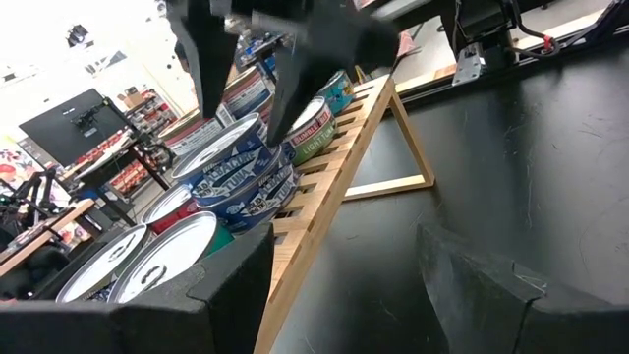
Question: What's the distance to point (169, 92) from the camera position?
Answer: The depth is 476 centimetres.

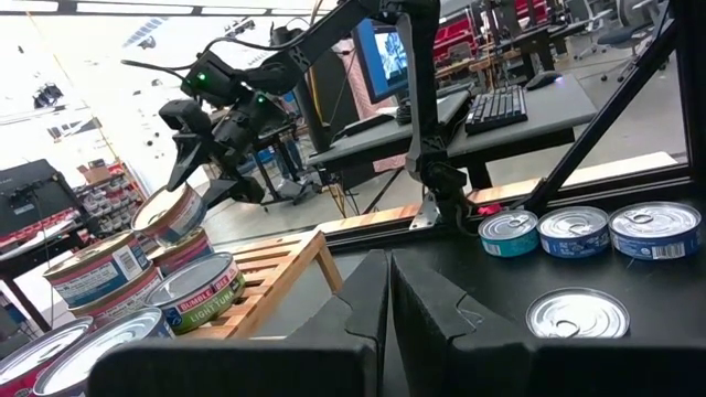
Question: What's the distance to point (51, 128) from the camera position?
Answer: The depth is 415 centimetres.

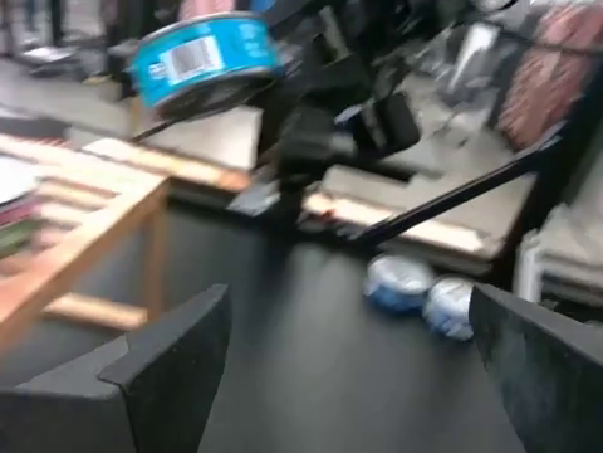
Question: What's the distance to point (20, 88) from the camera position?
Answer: The depth is 327 centimetres.

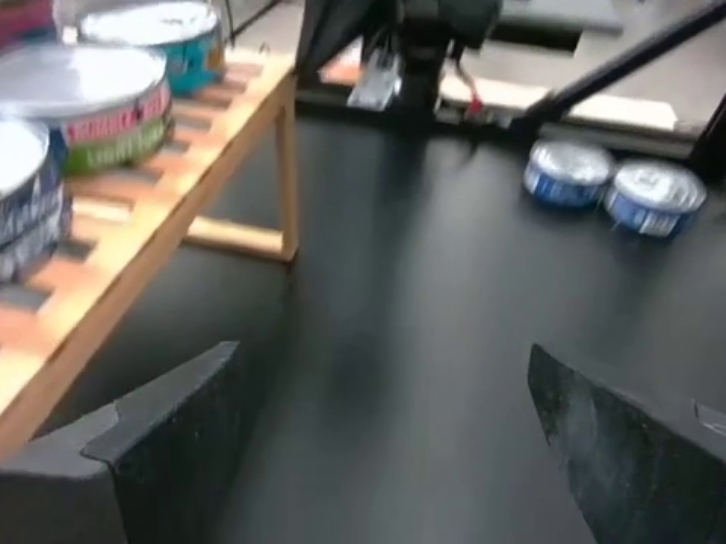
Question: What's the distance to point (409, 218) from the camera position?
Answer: The depth is 50 centimetres.

